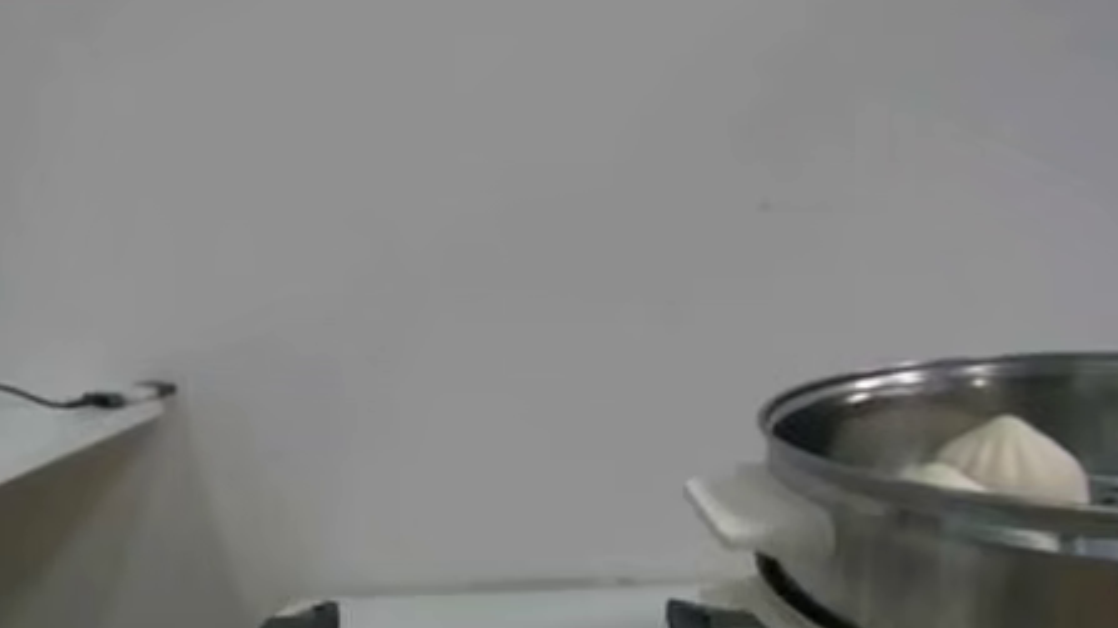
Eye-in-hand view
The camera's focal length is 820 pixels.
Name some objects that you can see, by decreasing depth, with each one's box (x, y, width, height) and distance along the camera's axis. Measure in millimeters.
1. white steamed bun: [935, 415, 155, 90], 418 mm
2. white steamed bun: [898, 460, 87, 33], 383 mm

